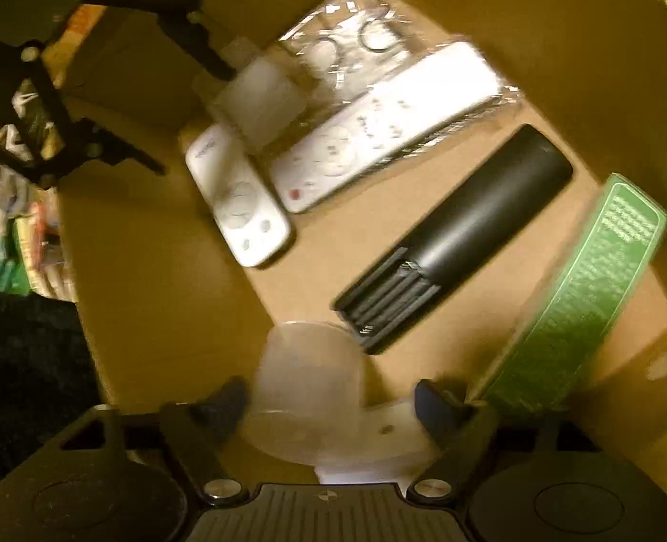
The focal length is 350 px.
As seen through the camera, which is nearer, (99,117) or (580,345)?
(580,345)

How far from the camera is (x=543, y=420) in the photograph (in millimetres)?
72

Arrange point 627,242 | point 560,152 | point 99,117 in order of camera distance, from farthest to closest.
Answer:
point 99,117, point 560,152, point 627,242

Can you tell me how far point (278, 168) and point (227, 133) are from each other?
0.057 metres

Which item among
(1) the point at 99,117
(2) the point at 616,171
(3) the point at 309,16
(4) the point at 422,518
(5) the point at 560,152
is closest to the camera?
(4) the point at 422,518

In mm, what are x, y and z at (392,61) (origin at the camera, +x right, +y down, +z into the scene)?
(36, -128, 189)

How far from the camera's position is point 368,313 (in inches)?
7.47

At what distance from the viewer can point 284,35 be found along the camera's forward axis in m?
0.237

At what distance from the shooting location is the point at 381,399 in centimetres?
19.1

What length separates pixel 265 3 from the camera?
208 millimetres

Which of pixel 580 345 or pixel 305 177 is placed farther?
pixel 305 177

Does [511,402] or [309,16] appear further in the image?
[309,16]

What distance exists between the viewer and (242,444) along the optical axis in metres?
0.121

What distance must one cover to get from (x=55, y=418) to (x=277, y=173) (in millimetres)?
329

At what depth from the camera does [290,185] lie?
0.706ft

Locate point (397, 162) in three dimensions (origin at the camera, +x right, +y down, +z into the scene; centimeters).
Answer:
(3.7, -6.2, 19.6)

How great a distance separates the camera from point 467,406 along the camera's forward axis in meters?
0.091

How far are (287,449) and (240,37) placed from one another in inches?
10.74

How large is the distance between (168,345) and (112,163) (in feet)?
0.327

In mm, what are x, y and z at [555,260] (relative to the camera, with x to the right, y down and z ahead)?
(112, -7, 157)

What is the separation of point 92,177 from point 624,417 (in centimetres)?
27.5

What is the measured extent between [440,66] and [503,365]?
156 mm

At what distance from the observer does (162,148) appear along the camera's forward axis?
0.243 m
